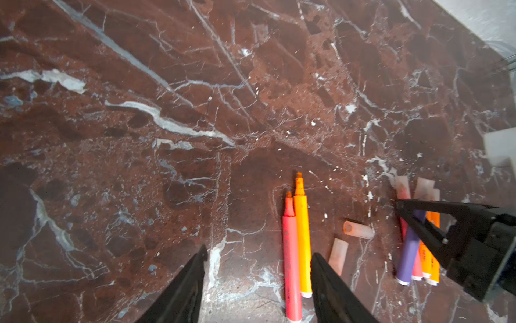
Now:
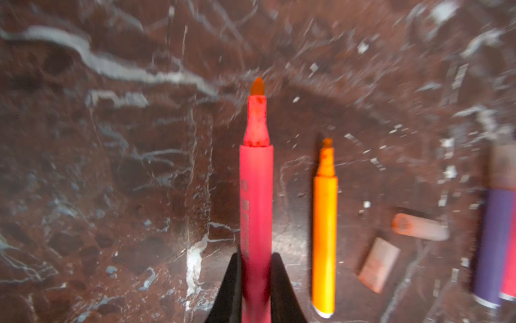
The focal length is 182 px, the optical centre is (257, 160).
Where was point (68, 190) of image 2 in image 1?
[130, 204]
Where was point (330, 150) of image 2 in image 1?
[301, 179]
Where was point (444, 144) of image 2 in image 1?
[364, 178]
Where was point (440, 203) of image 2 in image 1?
[368, 215]
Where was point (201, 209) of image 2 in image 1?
[221, 218]
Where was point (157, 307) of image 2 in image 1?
hidden
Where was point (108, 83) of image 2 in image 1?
[168, 135]
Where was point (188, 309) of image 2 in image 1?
[208, 301]
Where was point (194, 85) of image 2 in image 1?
[221, 138]
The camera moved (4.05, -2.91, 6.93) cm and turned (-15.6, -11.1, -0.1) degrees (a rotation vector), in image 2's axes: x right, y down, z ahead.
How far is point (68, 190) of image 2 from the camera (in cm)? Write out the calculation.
In image 1: (130, 204)
Lens distortion: small
With the camera's turn undone = (130, 204) rotated by (15.6, 11.1, 0.1) degrees = (179, 151)
Shift in x = 179 − 68 = 111 px
Pixels from centre = 179 − 257 = -78 px
Depth = (focal length × move right − pixels from centre × move ahead) / shift = (182 × 4.05 − (-78) × 6.93) / 111 = (737.1 − (-540.54)) / 111 = 1277.64 / 111 = 11.5 cm
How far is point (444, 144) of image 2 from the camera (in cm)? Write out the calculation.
In image 1: (364, 178)
Lens distortion: small
With the camera's turn undone = (364, 178) rotated by (15.6, 11.1, 0.1) degrees = (420, 127)
Shift in x = 420 − 444 = -24 px
Pixels from centre = 420 − 257 = 163 px
Depth = (focal length × move right − pixels from centre × move ahead) / shift = (182 × 4.05 − 163 × 6.93) / (-24) = (737.1 − 1129.59) / (-24) = -392.49 / (-24) = 16.4 cm
